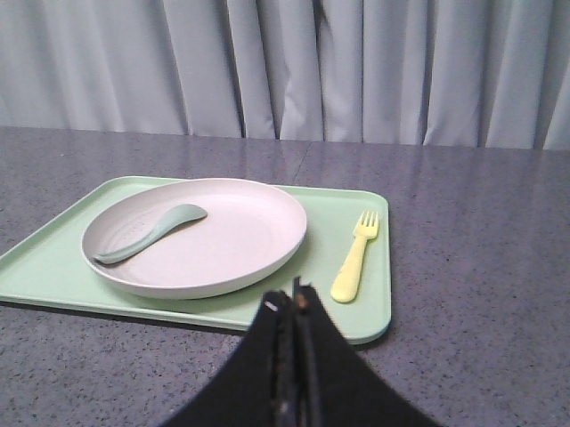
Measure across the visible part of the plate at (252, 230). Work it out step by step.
Real size ≈ 21.6 cm
Edge pixels: (85, 261), (306, 217)
Apparent size = √((306 - 85)² + (261 - 217)²) = 225 px
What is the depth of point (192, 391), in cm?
30.5
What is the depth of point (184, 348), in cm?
34.2
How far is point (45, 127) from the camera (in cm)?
90.1
